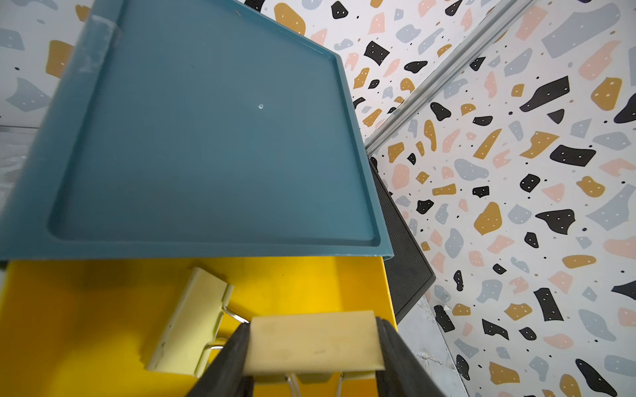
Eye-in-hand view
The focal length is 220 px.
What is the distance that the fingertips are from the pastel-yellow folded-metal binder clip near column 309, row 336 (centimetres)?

approximately 1.8 cm

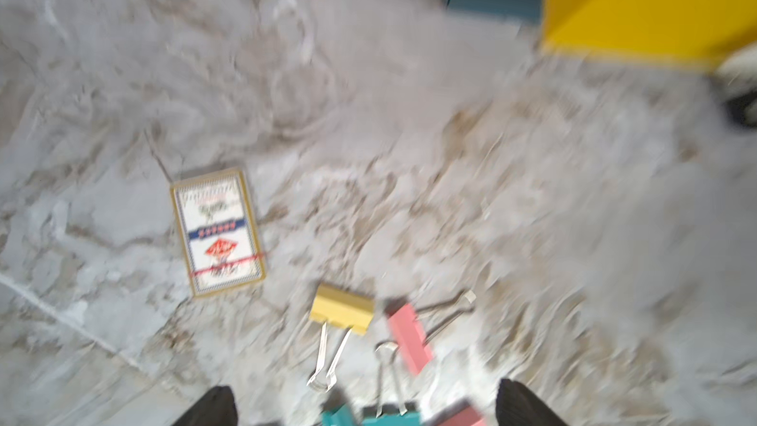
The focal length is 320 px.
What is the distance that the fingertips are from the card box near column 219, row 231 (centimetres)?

approximately 21.2 cm

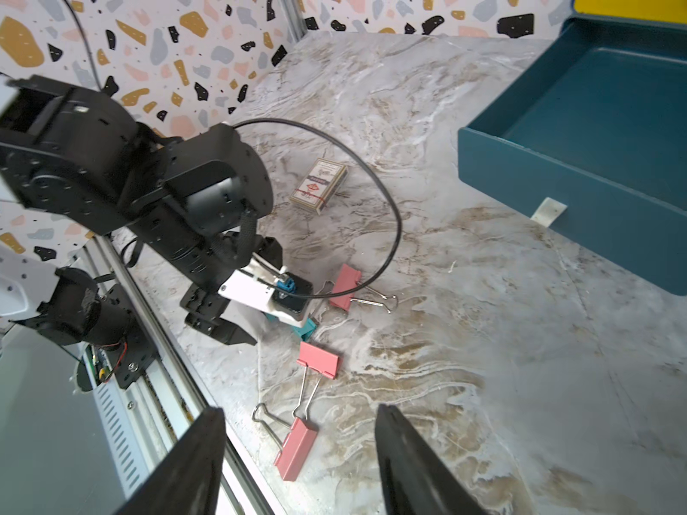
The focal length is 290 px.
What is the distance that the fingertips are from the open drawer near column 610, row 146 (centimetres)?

approximately 34.5 cm

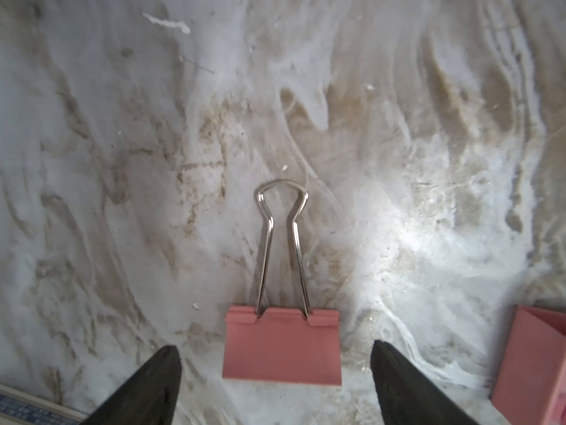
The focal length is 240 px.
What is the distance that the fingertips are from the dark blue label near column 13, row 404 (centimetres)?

approximately 16.8 cm

